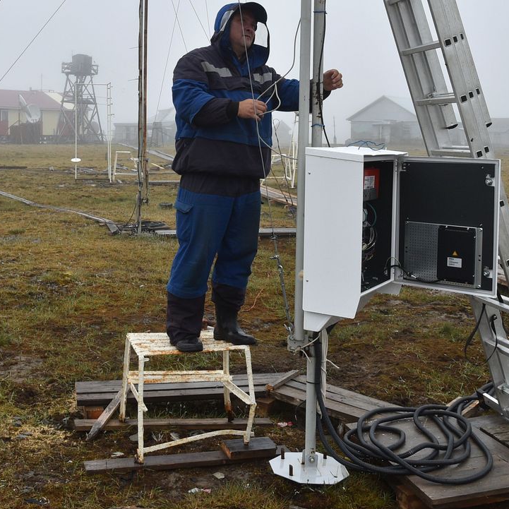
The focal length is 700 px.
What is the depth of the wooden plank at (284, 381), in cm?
536.5
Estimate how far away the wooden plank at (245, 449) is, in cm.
436.3
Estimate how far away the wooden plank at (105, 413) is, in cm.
473.4
